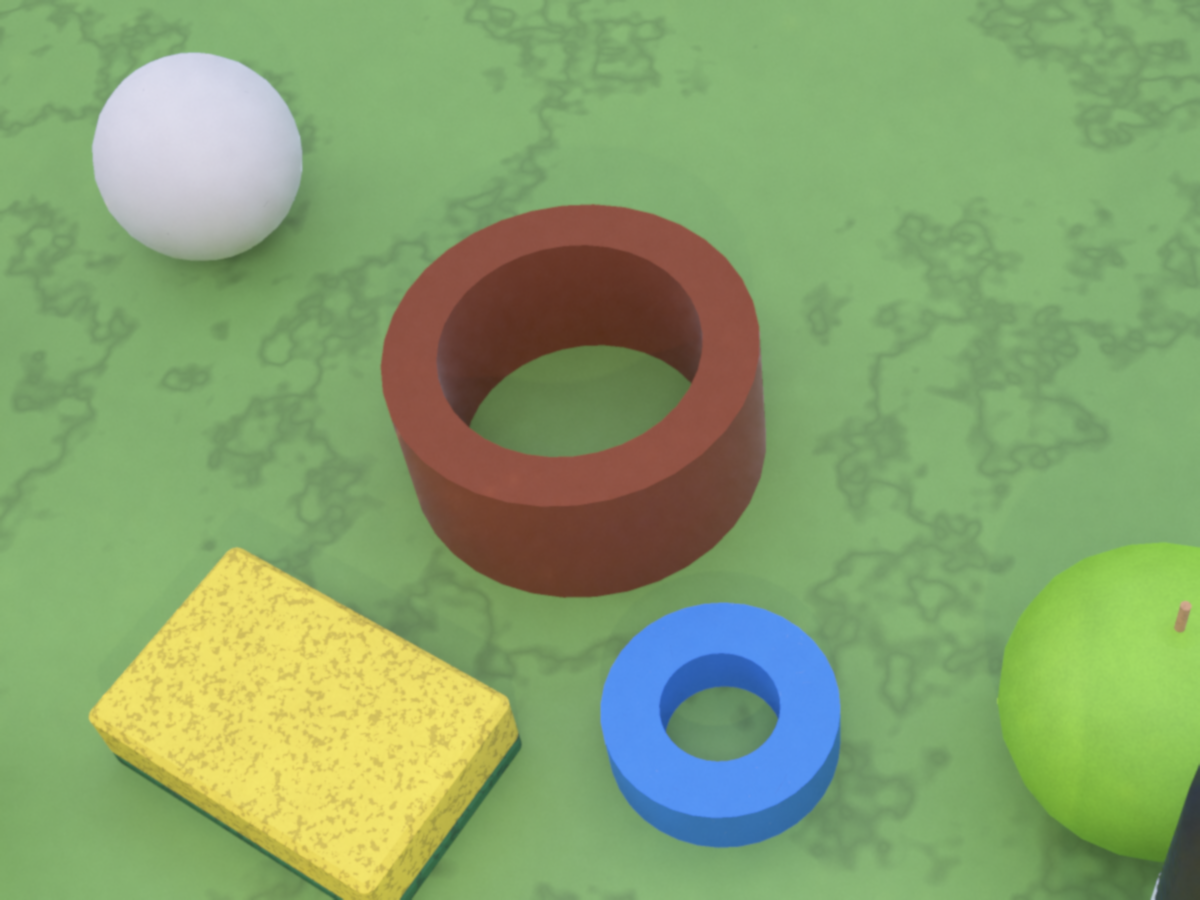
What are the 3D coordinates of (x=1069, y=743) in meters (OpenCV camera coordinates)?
(0.110, 0.069, 0.447)

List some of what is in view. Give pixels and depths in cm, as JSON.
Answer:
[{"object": "ball", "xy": [197, 156], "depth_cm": 58.9}]

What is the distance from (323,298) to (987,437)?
21.9cm

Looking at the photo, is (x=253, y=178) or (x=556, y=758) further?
(x=253, y=178)

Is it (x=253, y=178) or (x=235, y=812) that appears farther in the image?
(x=253, y=178)

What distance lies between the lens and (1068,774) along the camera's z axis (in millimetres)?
449

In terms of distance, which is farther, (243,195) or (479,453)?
(243,195)

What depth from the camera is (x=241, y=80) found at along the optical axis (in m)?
0.603

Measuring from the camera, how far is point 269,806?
491mm

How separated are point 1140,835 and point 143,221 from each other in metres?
0.351

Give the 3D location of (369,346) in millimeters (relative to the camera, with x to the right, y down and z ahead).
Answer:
(-74, -33, 611)

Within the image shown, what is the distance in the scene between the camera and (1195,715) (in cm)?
43.5

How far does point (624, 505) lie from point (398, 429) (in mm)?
68

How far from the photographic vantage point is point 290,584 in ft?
1.738

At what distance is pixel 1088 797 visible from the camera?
1.470 feet

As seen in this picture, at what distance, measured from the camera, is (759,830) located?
19.46 inches

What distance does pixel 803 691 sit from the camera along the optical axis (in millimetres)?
503

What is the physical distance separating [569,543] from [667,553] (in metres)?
0.032
